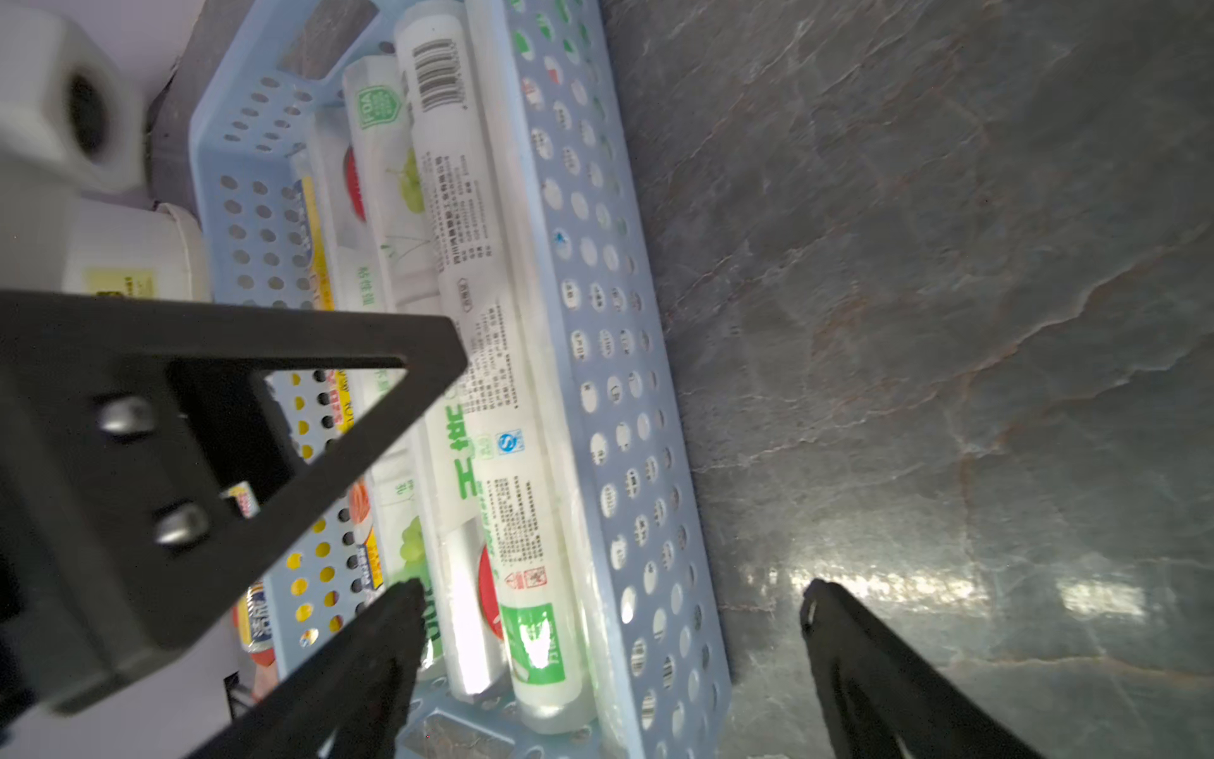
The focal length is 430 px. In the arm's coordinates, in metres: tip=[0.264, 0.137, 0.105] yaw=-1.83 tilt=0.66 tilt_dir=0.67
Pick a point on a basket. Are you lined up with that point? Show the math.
Basket: at (647, 560)
Where the gripper would land if lowered vertically: (733, 485)
Gap right in the image ≈ -0.014 m
Gap up in the image ≈ -0.011 m
Image right, in the arm's axes = (cos(yaw), sin(yaw)) = (cos(-1.83), sin(-1.83)) = (-0.256, -0.967)
Image up, in the arm's axes = (-sin(yaw), cos(yaw)) = (0.967, -0.256)
Move = gap right × image right + gap up × image up = -0.014 × (-0.256, -0.967) + (-0.011) × (0.967, -0.256) = (-0.007, 0.016) m
New position = tip + move = (0.264, 0.137) + (-0.007, 0.016) = (0.257, 0.153) m
Distance to move = √((-0.007)² + 0.016²) = 0.017 m
Lined up (within 0.02 m)? 0.017 < 0.02, so yes
